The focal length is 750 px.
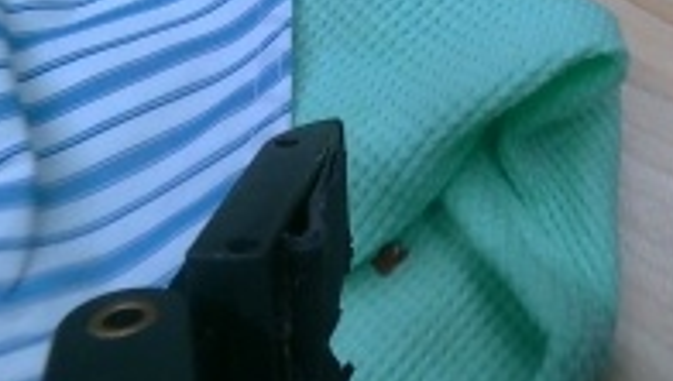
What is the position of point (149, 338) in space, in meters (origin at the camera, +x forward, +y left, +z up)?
(0.066, 0.015, -0.012)

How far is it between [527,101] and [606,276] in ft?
0.11

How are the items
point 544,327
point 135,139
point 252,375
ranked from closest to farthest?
1. point 252,375
2. point 544,327
3. point 135,139

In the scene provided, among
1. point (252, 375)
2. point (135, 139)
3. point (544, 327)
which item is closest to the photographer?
point (252, 375)

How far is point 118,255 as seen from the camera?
136 mm

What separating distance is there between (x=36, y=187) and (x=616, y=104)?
10.3 centimetres

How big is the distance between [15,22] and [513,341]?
108mm

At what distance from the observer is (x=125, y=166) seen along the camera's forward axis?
0.14 m

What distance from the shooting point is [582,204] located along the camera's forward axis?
0.13 m

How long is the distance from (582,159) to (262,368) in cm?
8.1

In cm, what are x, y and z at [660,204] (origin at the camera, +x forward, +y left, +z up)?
(13.6, -6.2, -0.3)

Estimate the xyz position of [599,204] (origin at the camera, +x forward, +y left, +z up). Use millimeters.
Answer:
(129, -47, -3)

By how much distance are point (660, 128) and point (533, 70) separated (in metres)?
0.04

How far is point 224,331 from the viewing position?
0.07 meters

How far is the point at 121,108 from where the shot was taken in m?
0.14

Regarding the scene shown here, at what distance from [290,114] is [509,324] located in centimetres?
5.3

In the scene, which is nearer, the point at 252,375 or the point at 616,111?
the point at 252,375

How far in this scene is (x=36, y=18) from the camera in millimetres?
150

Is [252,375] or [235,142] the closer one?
[252,375]

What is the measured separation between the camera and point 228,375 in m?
0.07

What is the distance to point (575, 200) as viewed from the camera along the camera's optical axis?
0.424 ft

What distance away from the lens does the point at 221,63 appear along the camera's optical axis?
0.14m
